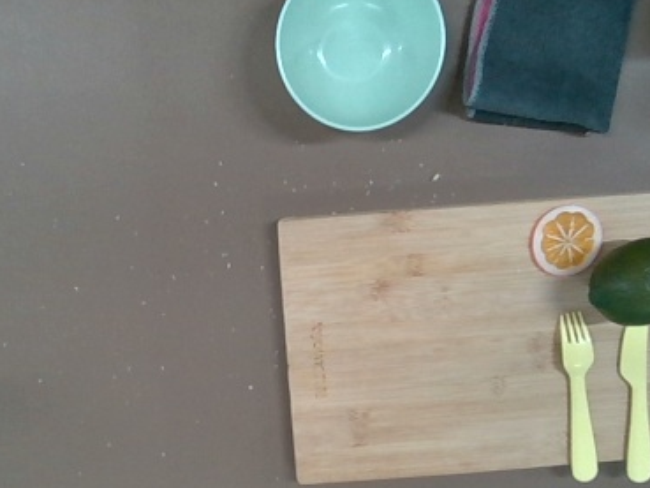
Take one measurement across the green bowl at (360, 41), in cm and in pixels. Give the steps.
Physical size: about 12.0 cm
Edges: (275, 42), (444, 42)
Size in pixels = 444 - 275 = 169 px
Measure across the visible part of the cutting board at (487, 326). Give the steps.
Physical size: about 23.7 cm
Edges: (479, 204), (498, 470)
Size in pixels = sqrt((498 - 479)^2 + (470 - 204)^2) = 267 px
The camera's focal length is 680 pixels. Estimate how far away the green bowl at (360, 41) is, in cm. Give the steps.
Depth = focal length * physical size / size in pixels = 680 * 12.0 / 169 = 48.3 cm
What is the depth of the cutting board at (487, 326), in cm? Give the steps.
Depth = focal length * physical size / size in pixels = 680 * 23.7 / 267 = 60.4 cm
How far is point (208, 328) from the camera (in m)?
0.588
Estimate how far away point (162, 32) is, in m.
0.529
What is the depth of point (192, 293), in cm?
58.1
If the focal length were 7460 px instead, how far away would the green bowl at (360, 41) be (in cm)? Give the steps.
Depth = focal length * physical size / size in pixels = 7460 * 12.0 / 169 = 529.7 cm
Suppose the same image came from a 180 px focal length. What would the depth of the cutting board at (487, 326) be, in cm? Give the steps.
Depth = focal length * physical size / size in pixels = 180 * 23.7 / 267 = 16.0 cm
